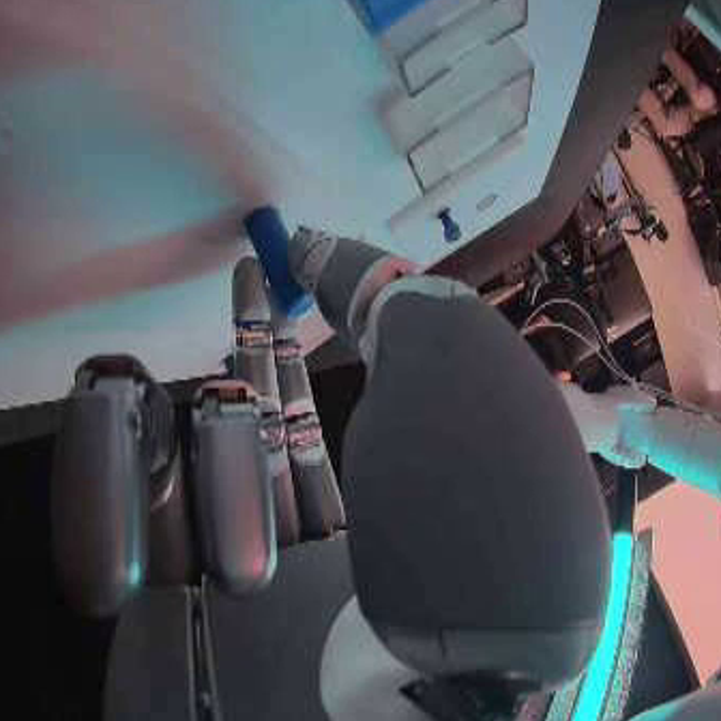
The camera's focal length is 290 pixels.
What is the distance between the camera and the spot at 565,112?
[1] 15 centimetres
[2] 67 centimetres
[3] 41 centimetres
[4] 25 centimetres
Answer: 1
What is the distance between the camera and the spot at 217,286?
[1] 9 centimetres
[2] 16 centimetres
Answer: 2
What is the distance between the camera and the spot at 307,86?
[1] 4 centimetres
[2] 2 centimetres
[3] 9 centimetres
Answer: 3
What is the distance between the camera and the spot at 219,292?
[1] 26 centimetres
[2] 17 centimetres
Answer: 2
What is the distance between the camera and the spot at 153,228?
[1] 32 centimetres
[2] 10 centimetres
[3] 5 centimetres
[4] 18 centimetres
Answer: 2
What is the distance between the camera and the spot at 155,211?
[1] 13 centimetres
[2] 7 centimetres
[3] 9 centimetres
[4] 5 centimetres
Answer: 3
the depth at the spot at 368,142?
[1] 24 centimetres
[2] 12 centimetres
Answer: 2
